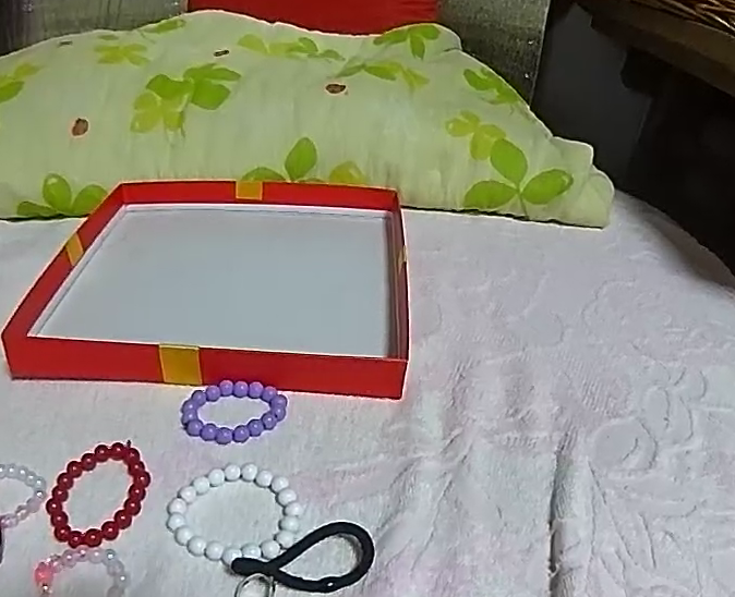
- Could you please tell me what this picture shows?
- The picture shows an open, empty red box with yellow bands, several beaded bracelets and a black loop on a pale textured cloth, with a leaf-patterned pillow behind them.
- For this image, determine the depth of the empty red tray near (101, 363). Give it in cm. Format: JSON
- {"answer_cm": 40.0}
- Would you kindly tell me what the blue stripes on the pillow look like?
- The pillow actually has a green and yellow leaf pattern rather than blue stripes.
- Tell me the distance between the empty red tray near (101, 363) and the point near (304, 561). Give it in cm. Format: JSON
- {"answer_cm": 19.0}
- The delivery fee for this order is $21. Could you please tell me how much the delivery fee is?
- It is $21.
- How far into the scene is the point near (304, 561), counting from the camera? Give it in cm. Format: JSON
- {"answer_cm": 30.5}
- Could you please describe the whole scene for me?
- A pale, textured cloth covers the surface, and a light green pillow with leaf designs lies across the back. An open red box with yellow bands sits empty in front of the pillow. Nearer the camera are beaded bracelets in purple, red, white and pale pink, along with a black loop that has a metal ring beside it.
